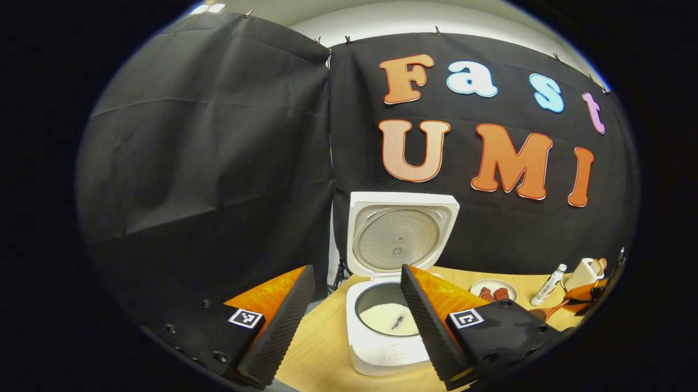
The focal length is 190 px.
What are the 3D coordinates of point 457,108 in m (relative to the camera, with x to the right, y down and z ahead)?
(0.458, -0.419, 0.624)

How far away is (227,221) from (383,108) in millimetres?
874

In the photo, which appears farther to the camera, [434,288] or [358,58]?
[358,58]

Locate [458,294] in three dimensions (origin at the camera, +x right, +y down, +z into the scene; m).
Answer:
(0.067, 0.070, 0.088)

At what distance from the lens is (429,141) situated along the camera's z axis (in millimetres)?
729

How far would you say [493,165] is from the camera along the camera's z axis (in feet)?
1.94

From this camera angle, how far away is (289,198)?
2.650ft

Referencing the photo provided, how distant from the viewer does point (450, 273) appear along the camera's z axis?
65.5 centimetres

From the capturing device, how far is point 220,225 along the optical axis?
545 mm

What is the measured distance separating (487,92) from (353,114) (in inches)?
26.91

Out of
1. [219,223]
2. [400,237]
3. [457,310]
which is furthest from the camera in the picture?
[219,223]

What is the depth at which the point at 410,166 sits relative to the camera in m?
0.81

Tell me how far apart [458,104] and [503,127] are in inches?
8.94

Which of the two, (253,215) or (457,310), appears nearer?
(457,310)

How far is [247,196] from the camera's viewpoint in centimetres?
62.9

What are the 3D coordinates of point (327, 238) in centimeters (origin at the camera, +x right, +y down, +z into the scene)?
(-12.8, 27.8, 106.4)

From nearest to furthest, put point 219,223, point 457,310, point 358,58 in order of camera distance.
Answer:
point 457,310 → point 219,223 → point 358,58

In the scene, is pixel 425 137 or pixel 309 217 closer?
pixel 425 137

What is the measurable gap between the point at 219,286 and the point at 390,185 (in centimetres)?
93.2

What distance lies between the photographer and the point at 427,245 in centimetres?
40.1

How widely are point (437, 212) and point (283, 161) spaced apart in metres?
0.64

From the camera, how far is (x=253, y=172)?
640 millimetres

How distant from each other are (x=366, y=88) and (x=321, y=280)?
51.51 inches
